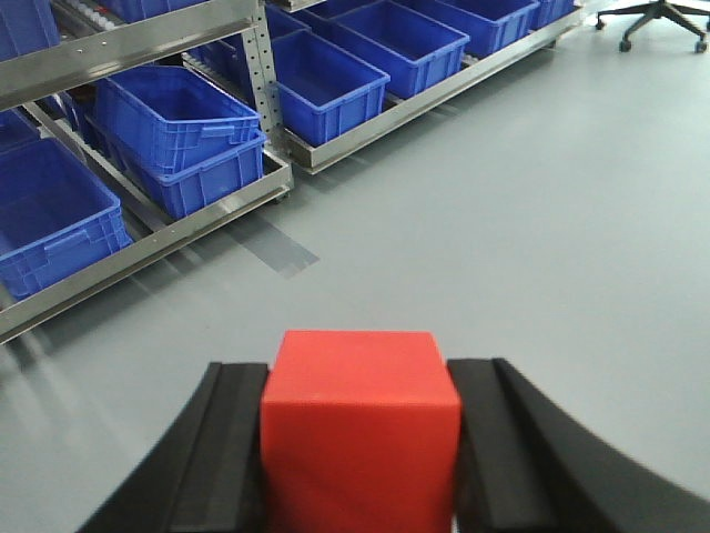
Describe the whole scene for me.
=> A red block sits between two dark gripper fingers at the bottom of the view. Behind it is a smooth grey floor, with metal racks of blue plastic bins along the upper left. The wheeled base of a chair shows in the top right corner.
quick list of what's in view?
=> red block, dark gripper fingers, plastic bins, metal racks, wheeled chair base, floor
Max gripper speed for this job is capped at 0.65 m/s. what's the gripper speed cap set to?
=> The gripper speed is capped at 0.65 m/s.
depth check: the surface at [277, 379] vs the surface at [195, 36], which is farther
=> I think the surface at [195, 36].
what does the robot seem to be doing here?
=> It seems to be holding a red block in its gripper, maybe to move it somewhere.
